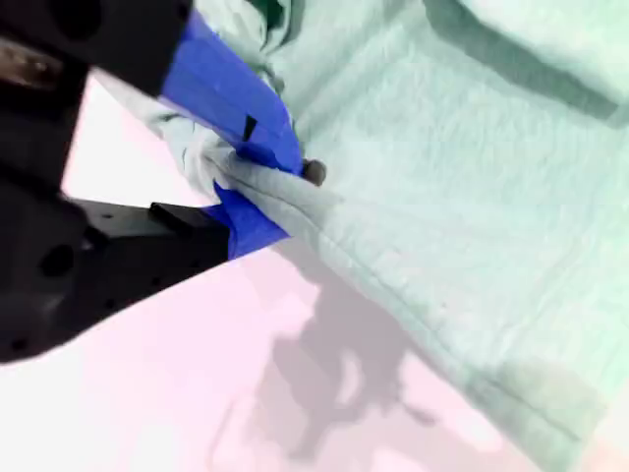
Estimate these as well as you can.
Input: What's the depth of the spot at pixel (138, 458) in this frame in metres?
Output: 0.192 metres
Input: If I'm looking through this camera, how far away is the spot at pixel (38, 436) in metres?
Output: 0.233 metres
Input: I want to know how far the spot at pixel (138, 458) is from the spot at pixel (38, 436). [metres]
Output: 0.090 metres
